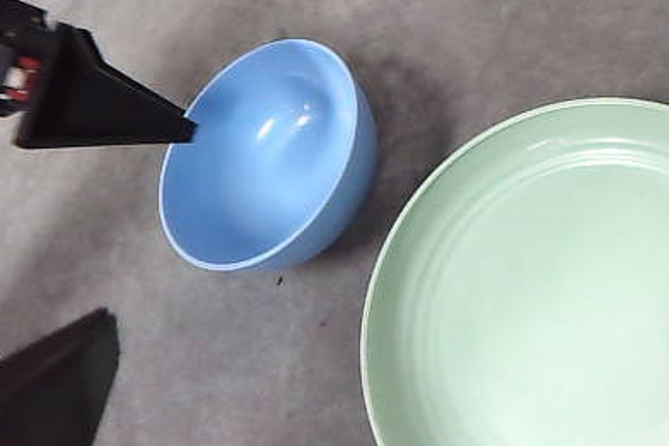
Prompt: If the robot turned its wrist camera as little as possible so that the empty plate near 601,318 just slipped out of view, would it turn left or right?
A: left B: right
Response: A: left

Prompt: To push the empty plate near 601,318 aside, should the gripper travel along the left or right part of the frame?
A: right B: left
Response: A: right

